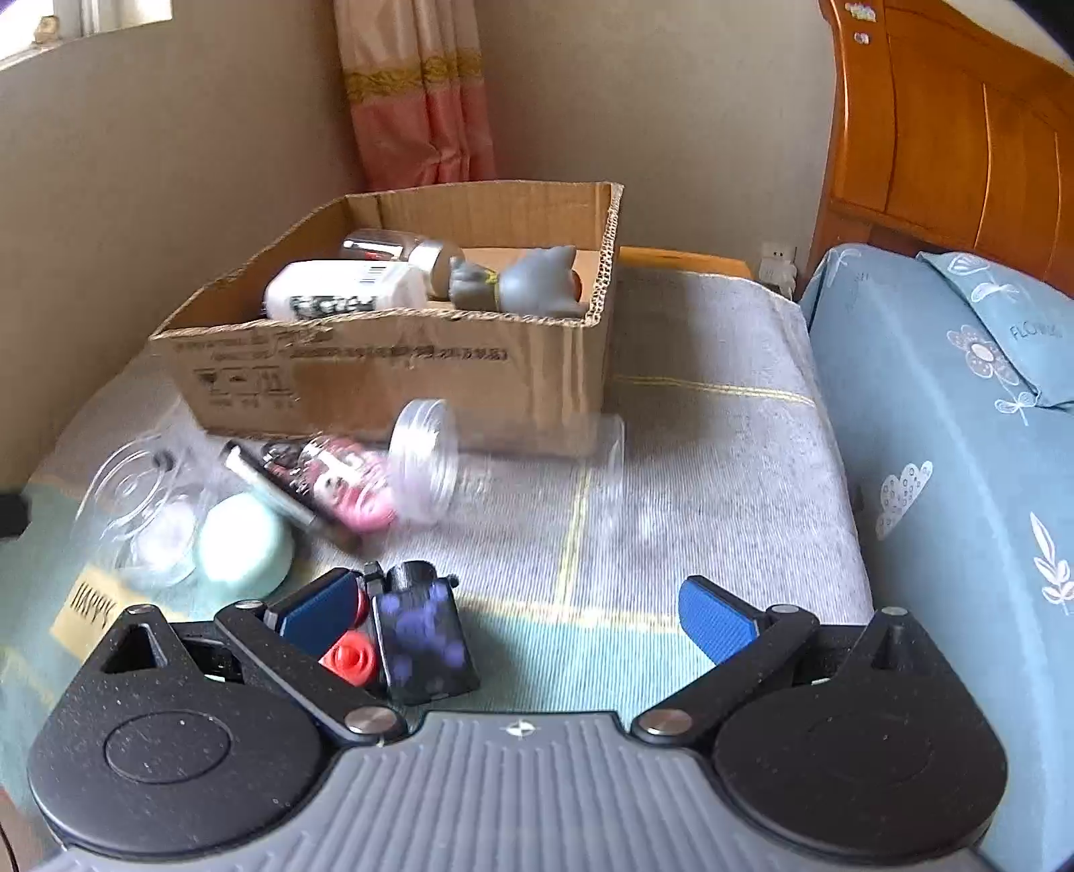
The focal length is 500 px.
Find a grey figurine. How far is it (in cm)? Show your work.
Position in the image: (542, 286)
Edges: (449, 281), (579, 281)
Apparent size = 579 − 449 = 130 px
Actual size ≈ 7.2 cm
Depth = focal length × actual size ÷ apparent size = 500 × 7.2 ÷ 130 = 27.7 cm
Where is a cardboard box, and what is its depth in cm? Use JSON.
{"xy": [520, 379], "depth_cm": 20.7}
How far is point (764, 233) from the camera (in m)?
0.965
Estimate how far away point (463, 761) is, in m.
0.050
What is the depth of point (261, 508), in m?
0.208
